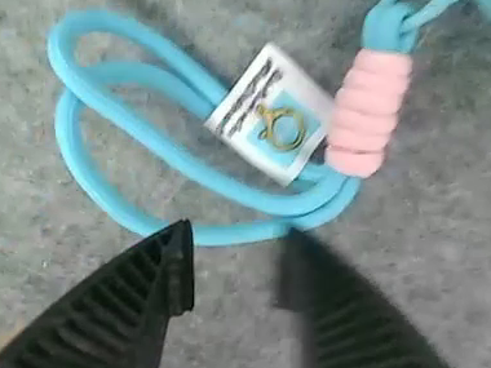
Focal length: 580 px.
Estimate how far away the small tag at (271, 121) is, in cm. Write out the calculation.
True size ≈ 2.9 cm
Edges: (244, 157), (308, 75)
Apparent size = √((308 - 244)² + (157 - 75)²) = 104 px
Depth = focal length × true size / apparent size = 580 × 2.9 / 104 = 16.2 cm
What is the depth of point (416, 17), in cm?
14.1
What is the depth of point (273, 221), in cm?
17.0
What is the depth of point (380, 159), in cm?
14.9
